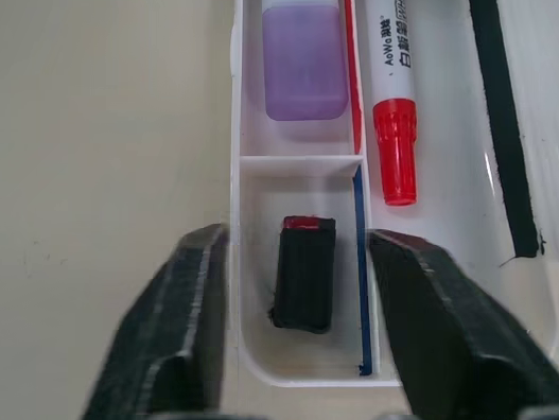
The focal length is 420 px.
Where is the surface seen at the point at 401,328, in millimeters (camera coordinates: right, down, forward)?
(23, 23, 82)

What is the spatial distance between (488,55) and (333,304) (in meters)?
0.095

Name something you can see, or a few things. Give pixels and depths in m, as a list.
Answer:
- purple highlighter [304, 40]: 0.128 m
- small black block [304, 272]: 0.116 m
- red marker [389, 100]: 0.128 m

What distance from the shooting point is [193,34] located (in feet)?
0.479

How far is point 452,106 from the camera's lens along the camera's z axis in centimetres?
14.2

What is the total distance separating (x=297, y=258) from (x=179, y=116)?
0.205 ft

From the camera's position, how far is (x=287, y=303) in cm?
11.4

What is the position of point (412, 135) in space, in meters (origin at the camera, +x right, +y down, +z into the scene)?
(0.040, -0.023, 0.129)

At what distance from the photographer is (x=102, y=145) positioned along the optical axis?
13.5cm

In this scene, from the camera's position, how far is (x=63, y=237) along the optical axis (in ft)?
0.423

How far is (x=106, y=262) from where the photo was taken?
0.420 feet

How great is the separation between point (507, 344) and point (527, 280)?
0.254ft

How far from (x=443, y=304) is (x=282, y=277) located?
55 millimetres

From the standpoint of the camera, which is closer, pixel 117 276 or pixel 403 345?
pixel 403 345

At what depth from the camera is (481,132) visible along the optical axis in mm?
140

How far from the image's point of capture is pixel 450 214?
133mm

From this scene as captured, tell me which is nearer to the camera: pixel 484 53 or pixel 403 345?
pixel 403 345
